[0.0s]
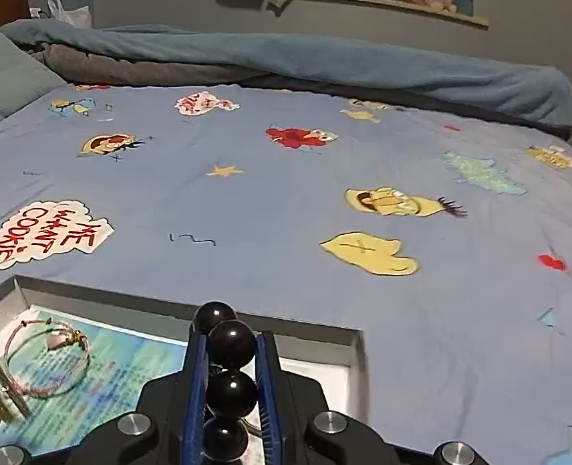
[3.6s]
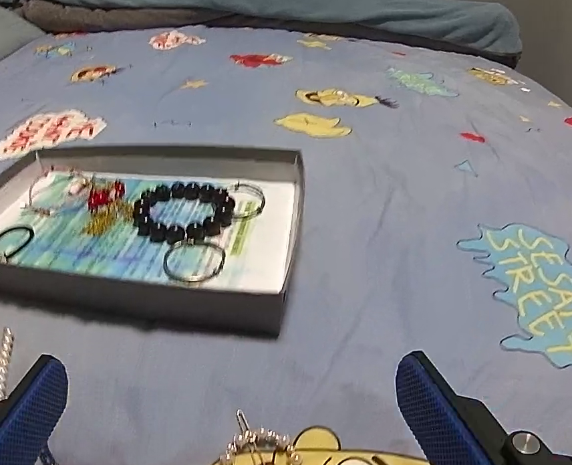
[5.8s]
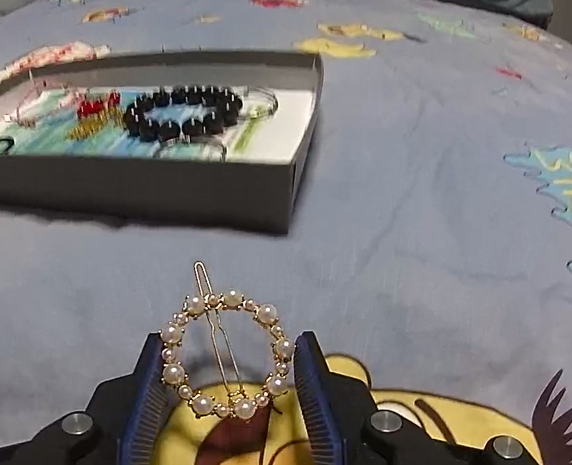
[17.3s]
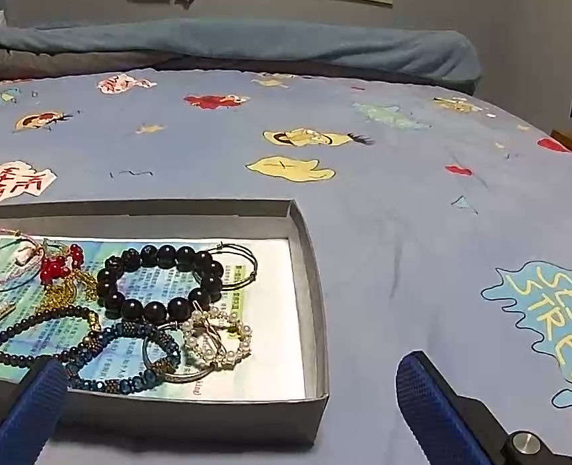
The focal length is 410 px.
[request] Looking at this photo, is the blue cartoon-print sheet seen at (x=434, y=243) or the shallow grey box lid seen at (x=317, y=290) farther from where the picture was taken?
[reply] the blue cartoon-print sheet
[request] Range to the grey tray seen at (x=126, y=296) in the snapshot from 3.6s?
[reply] 9.1 inches
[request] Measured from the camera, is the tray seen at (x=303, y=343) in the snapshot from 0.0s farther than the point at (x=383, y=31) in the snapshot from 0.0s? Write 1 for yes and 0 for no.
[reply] 0
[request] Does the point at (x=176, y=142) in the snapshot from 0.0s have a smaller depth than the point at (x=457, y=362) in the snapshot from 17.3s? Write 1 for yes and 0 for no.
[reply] 0
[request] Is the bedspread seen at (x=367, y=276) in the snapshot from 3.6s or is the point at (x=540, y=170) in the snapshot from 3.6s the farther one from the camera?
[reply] the point at (x=540, y=170) in the snapshot from 3.6s
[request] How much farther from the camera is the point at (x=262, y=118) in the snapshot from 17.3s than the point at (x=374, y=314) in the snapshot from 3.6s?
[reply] 16.5 inches
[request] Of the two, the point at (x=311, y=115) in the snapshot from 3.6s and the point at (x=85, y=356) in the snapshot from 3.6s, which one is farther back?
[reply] the point at (x=311, y=115) in the snapshot from 3.6s
